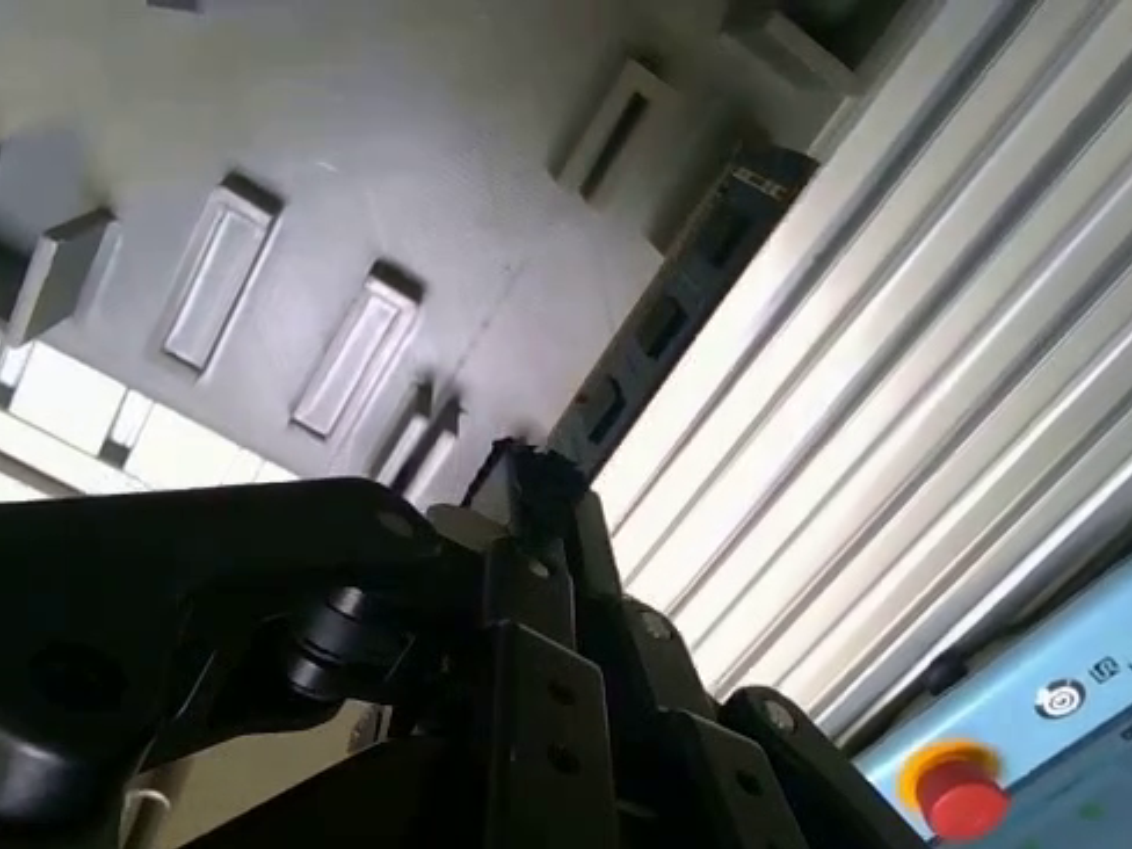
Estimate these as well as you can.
Question: Width of the red stop button please. A rough figure will do.
Answer: I'd say 3 centimeters.

Question: Looking at this photo, what's the depth of the red stop button? A rough figure will do.
Answer: 32 centimeters.

